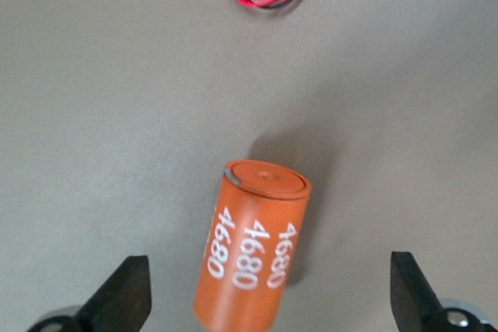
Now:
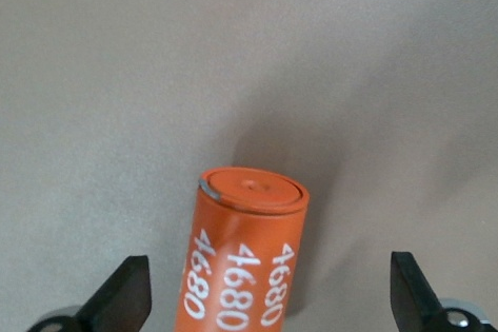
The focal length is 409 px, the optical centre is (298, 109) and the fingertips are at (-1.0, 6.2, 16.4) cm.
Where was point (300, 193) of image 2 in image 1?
[304, 184]
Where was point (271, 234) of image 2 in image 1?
[279, 214]
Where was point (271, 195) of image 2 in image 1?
[280, 184]
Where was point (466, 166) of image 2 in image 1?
[447, 169]
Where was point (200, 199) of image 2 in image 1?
[224, 184]
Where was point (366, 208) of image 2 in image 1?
[360, 200]
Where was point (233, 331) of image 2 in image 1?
[245, 289]
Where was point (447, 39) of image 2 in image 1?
[433, 65]
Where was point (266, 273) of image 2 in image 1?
[274, 245]
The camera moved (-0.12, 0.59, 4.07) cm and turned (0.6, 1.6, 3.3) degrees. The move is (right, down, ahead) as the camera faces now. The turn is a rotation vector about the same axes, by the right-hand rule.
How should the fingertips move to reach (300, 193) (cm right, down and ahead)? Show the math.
In image 1: (304, 184)
Lens distortion: small
With the camera's turn undone = (304, 184) rotated by (-0.6, -1.6, -3.3) degrees = (297, 188)
Shift in y = 188 - 193 = -5 px, too small to triangulate
Estimated depth ~ 17.3 cm
Right of the camera = (x - centre x) * depth / focal length = (300 - 298) * 17.3 / 409 = 0.1 cm
Down from the camera = (y - centre y) * depth / focal length = (193 - 109) * 17.3 / 409 = 3.6 cm
Offset = (right, down, depth) - fingertips = (0.1, 3.6, 17.3) - (-1.0, 6.2, 16.4) = (1.1, -2.6, 0.9) cm
Between the fingers? no
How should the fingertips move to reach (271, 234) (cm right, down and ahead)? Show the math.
In image 1: (279, 214)
Lens distortion: small
With the camera's turn undone = (279, 214) rotated by (-0.6, -1.6, -3.3) degrees = (274, 220)
Shift in y = 220 - 234 = -14 px
Pixels from centre = 220 - 109 = 111 px
Depth = (focal length * move down - pixels from centre * move ahead) / shift = (409 * 0.59 - 111 * 4.07) / (-14) = (241.31 - 451.77) / (-14) = -210.46 / (-14) = 15.0 cm
Right of the camera = (x - centre x) * depth / focal length = (271 - 298) * 15.0 / 409 = -1.0 cm
Down from the camera = (y - centre y) * depth / focal length = (234 - 109) * 15.0 / 409 = 4.6 cm
Offset = (right, down, depth) - fingertips = (-1.0, 4.6, 15.0) - (-1.0, 6.2, 16.4) = (0.0, -1.6, -1.4) cm
Between the fingers? maybe
